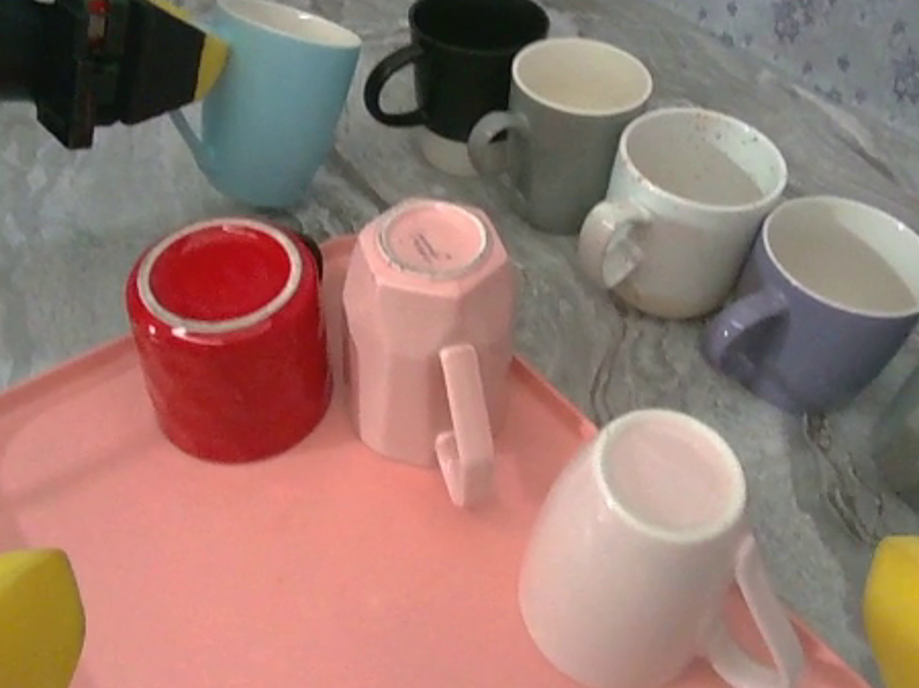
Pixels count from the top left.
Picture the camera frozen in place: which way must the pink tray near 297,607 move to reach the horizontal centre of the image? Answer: right
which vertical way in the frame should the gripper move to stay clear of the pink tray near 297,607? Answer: up
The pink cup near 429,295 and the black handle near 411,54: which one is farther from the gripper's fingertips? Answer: the black handle
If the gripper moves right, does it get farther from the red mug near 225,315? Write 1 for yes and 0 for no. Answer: 1
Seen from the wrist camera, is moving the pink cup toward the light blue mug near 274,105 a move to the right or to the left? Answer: left
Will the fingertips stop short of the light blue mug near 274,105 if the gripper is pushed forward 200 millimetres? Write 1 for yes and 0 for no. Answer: 1
